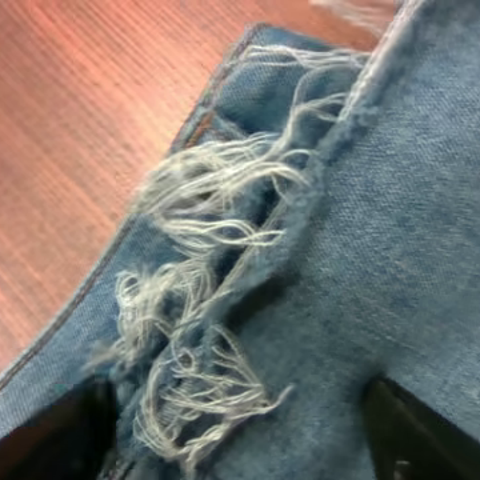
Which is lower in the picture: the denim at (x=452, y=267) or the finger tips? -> The finger tips
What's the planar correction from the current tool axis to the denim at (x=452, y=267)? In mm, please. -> 46 mm right, 26 mm up
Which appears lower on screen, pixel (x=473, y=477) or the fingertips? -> Pixel (x=473, y=477)
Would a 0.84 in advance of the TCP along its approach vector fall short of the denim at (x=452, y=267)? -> No
